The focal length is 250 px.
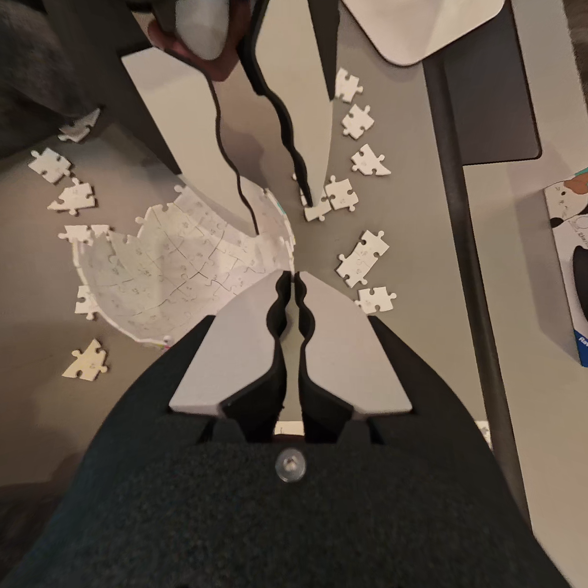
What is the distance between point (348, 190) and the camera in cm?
25.5

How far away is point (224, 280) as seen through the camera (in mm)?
228

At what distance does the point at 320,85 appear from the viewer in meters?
0.113

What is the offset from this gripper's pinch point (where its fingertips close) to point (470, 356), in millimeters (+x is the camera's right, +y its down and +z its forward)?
(178, 73, 105)

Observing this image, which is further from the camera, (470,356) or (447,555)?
(470,356)

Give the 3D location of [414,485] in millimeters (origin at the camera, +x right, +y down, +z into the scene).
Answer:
(23, 36, 47)

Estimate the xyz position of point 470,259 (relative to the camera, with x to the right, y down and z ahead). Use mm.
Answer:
(184, -36, 258)

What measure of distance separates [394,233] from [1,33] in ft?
1.084

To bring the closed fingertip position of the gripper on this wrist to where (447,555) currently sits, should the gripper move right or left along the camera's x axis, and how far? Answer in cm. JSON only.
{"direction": "right", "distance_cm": 2.5}

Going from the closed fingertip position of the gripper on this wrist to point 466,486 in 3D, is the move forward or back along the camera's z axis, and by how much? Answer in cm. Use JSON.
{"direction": "back", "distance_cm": 9.3}

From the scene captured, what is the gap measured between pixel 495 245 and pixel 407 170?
122mm

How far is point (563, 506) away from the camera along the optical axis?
0.238 meters

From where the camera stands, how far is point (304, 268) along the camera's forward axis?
24.8 centimetres

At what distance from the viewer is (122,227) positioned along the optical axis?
0.241 m

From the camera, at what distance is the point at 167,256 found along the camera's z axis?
0.688 ft

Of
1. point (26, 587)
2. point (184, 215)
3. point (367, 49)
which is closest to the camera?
point (26, 587)

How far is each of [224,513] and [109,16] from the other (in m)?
0.143

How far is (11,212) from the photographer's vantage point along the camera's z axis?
0.774 ft

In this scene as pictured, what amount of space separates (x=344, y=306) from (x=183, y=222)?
0.171 m

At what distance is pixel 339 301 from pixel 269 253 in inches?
4.82

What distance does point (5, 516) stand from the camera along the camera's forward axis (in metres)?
0.194

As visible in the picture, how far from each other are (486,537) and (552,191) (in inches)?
14.03

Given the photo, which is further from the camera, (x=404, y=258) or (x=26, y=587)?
(x=404, y=258)

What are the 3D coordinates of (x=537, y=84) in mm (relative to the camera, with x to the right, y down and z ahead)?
(275, -237, 279)

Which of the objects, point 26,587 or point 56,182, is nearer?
point 26,587

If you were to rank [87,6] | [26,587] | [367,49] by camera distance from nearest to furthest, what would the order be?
1. [26,587]
2. [87,6]
3. [367,49]

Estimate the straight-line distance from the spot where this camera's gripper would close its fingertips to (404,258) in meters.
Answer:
0.162
